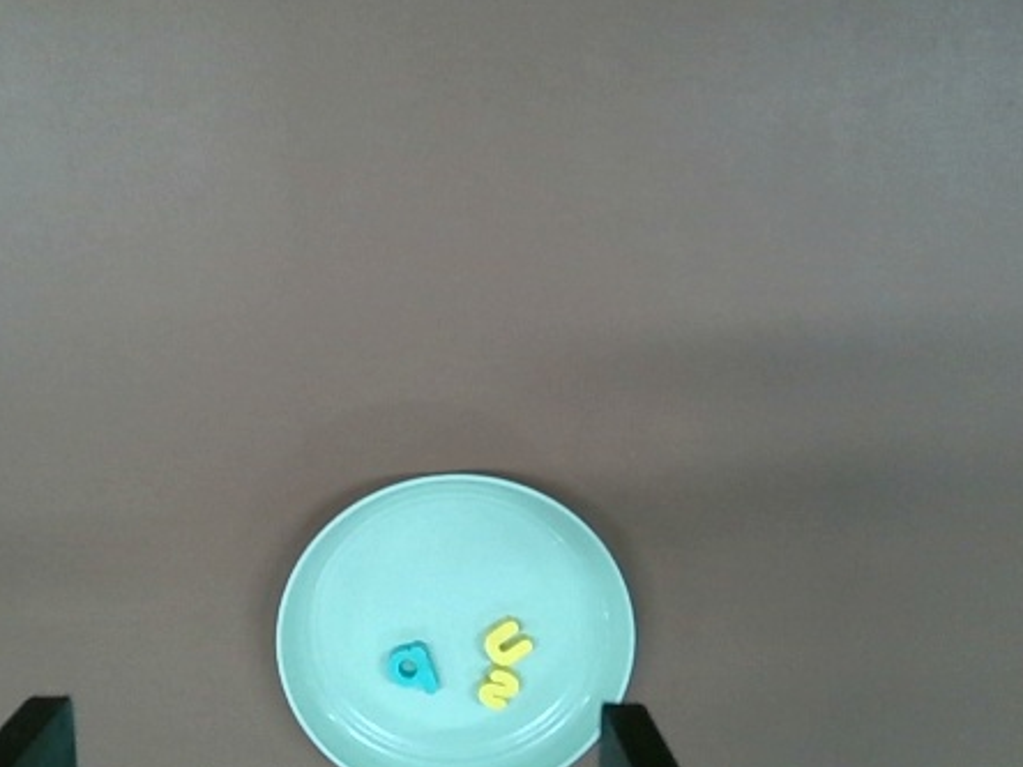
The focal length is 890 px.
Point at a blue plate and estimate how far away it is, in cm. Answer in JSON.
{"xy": [441, 556], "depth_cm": 50.3}
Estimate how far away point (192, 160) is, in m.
0.463
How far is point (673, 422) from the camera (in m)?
0.491
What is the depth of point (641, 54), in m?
0.452
